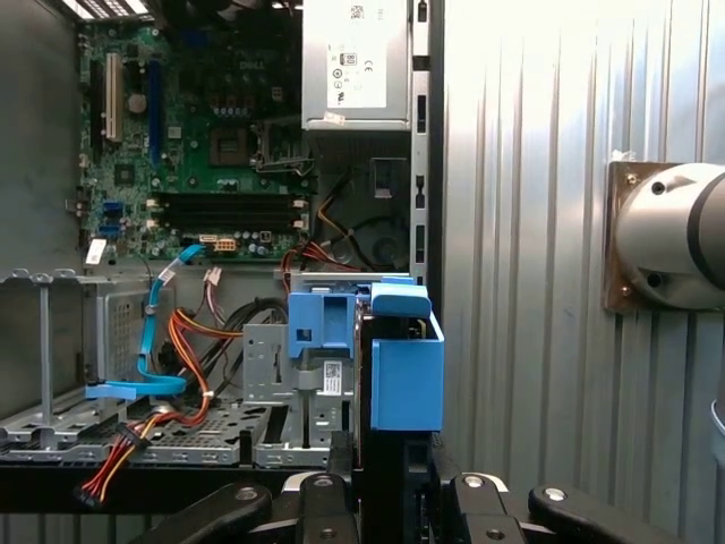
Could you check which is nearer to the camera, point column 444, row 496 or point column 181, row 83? point column 444, row 496
